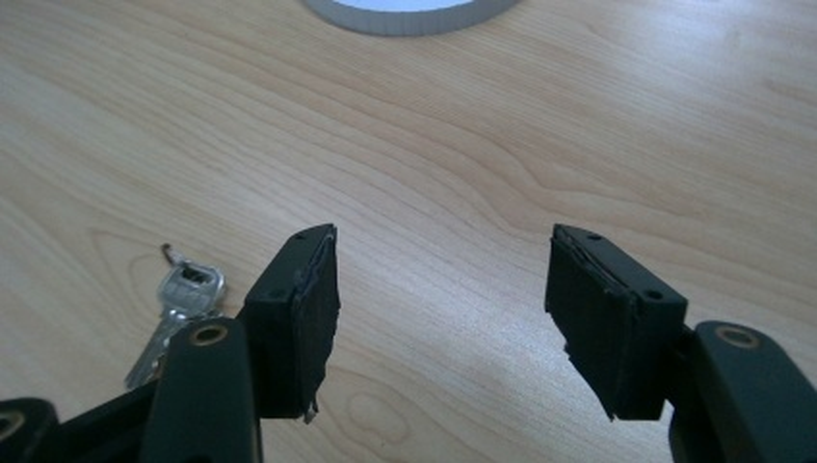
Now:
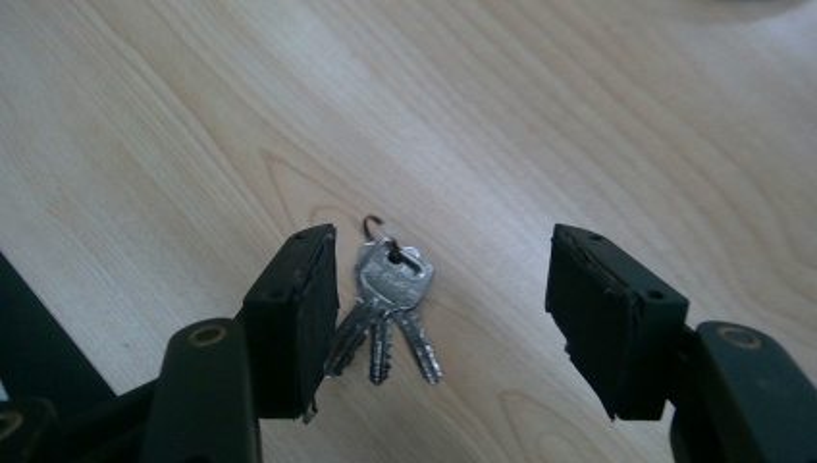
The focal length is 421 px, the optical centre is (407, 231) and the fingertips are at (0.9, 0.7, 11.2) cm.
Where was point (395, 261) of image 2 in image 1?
[187, 275]
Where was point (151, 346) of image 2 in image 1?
out of view
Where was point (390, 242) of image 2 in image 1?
[181, 262]
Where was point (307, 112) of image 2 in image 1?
[125, 191]
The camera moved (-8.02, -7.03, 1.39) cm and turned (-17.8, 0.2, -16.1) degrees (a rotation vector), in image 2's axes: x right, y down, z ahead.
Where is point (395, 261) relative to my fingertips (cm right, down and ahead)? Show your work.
Same point in image 1: (187, 275)
Lens distortion: small
Without the rotation = (187, 275) rotated by (17.8, -0.2, 16.1) degrees = (192, 78)
Shift in x = 192 - 395 = -203 px
Pixels from centre = 192 - 407 = -215 px
Depth = (focal length * move right - pixels from centre * move ahead) / shift = (421 * (-8.02) - (-215) * 1.39) / (-203) = (-3376.42 - (-298.85)) / (-203) = -3077.57 / (-203) = 15.2 cm
Right of the camera = (x - centre x) * depth / focal length = (395 - 407) * 15.2 / 421 = -0.4 cm
Down from the camera = (y - centre y) * depth / focal length = (261 - 231) * 15.2 / 421 = 1.1 cm
Offset = (right, down, depth) - fingertips = (-0.4, 1.1, 15.2) - (0.9, 0.7, 11.2) = (-1.3, 0.4, 4.0) cm
If I closed now, would that point be between the fingertips? no
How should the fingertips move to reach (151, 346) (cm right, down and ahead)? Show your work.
Same point in image 1: out of view, so can't triangulate
Estimated depth ≈ 15.6 cm
Right of the camera = (x - centre x) * depth / focal length = (151 - 407) * 15.6 / 421 = -9.5 cm
Down from the camera = (y - centre y) * depth / focal length = (346 - 231) * 15.6 / 421 = 4.3 cm
Offset = (right, down, depth) - fingertips = (-9.5, 4.3, 15.6) - (0.9, 0.7, 11.2) = (-10.4, 3.6, 4.4) cm
If I closed now, would that point be between the fingertips? no
